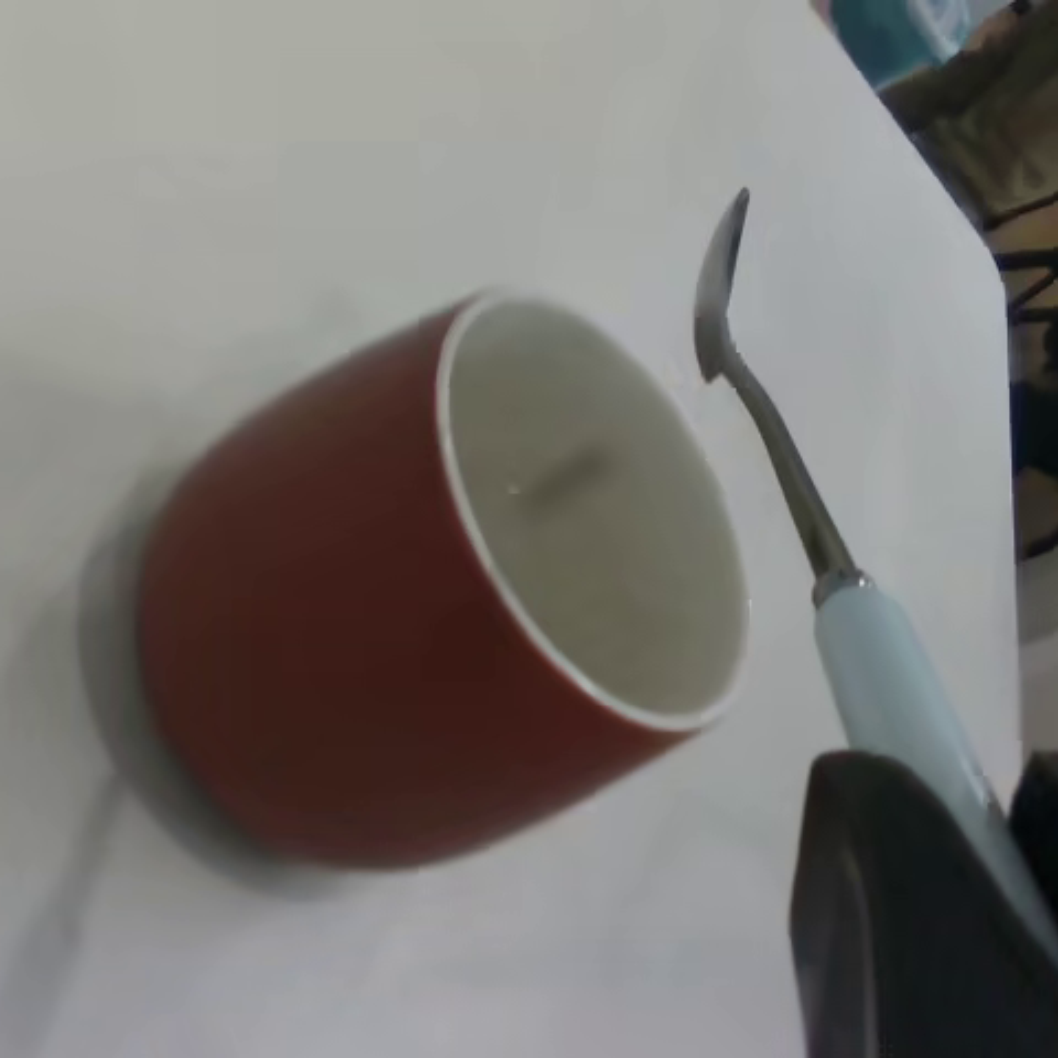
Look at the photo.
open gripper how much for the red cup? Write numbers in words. Eleven centimetres
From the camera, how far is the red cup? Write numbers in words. Twenty centimetres
